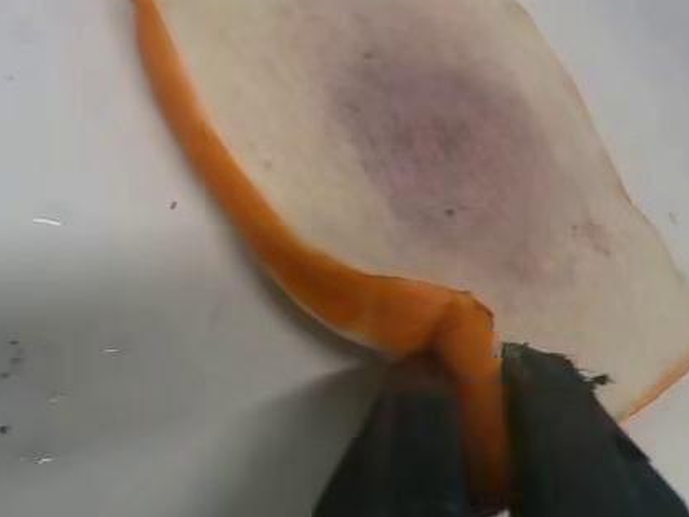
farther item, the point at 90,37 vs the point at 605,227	the point at 605,227
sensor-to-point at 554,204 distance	14.3 cm
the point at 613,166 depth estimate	16.2 cm
